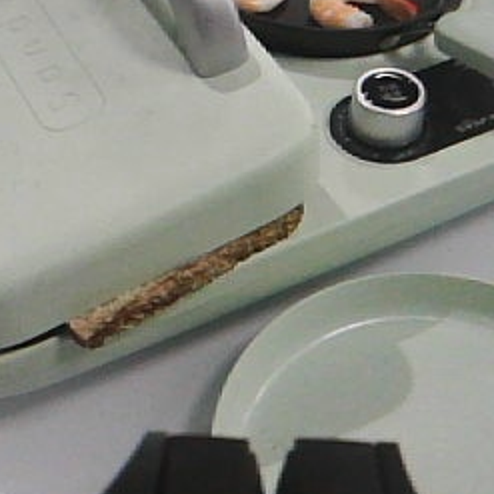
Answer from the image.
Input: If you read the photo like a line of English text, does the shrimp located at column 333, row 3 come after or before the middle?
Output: After
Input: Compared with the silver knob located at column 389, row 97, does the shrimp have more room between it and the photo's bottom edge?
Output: Yes
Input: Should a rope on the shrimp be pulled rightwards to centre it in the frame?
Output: No
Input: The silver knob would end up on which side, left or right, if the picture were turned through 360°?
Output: Right
